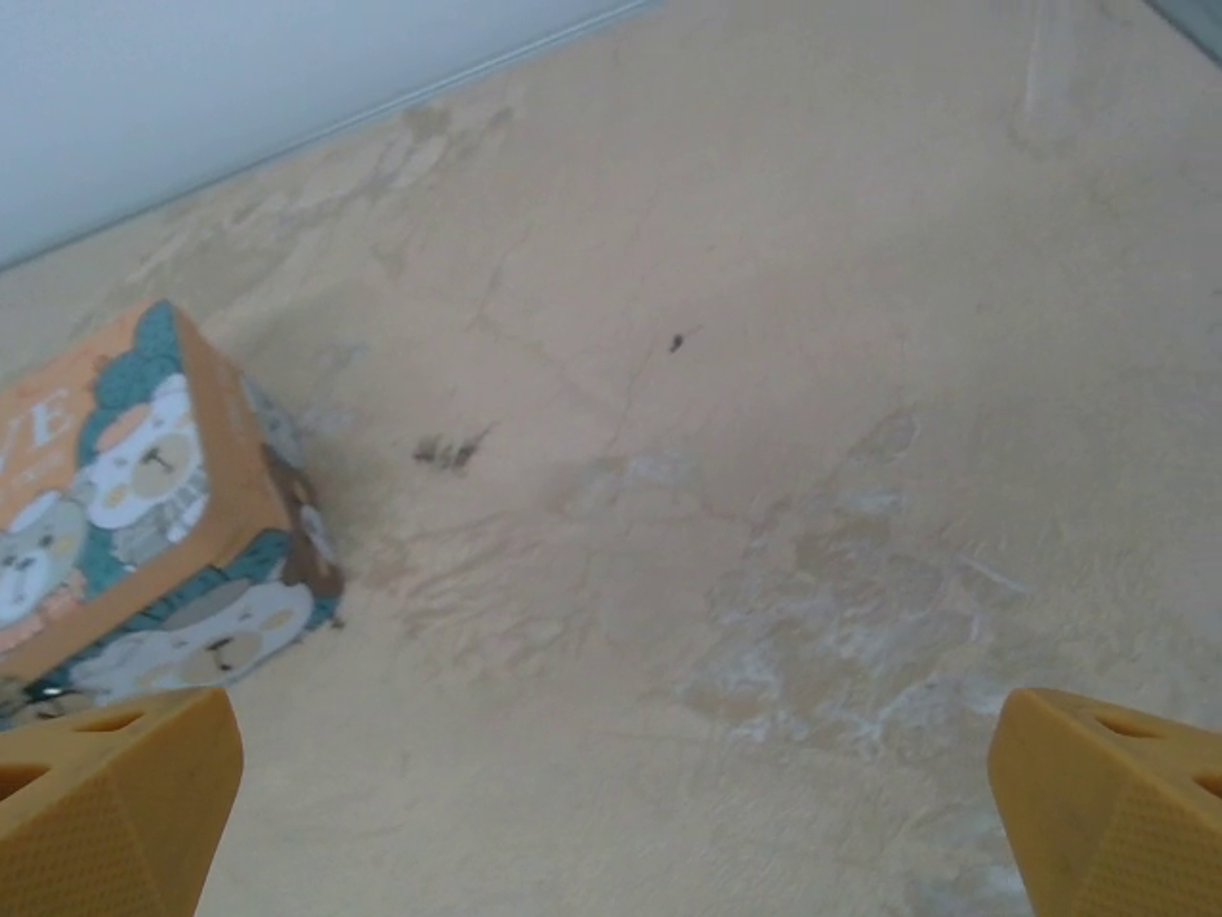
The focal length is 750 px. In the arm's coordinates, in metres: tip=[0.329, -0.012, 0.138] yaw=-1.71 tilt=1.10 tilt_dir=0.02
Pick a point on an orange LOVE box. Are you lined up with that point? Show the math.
Orange LOVE box: at (167, 558)
Going straight down, the gripper lands at: (770, 861)
Gap right in the picture ~ -0.152 m
Gap up in the picture ~ 0.075 m
Picture right, in the arm's axes = (cos(yaw), sin(yaw)) = (cos(-1.71), sin(-1.71)) = (-0.139, -0.990)
Picture up, in the arm's axes = (-sin(yaw), cos(yaw)) = (0.990, -0.139)
Move = gap right * picture right + gap up * picture up = -0.152 * (-0.139, -0.990) + 0.075 * (0.990, -0.139) = (0.095, 0.140) m
Goal = tip + move = (0.329, -0.012) + (0.095, 0.140) = (0.424, 0.128) m
Distance to move = sqrt(0.095**2 + 0.140**2) = 0.169 m
Lined up (within 0.02 m)? 0.169 >= 0.02, so no
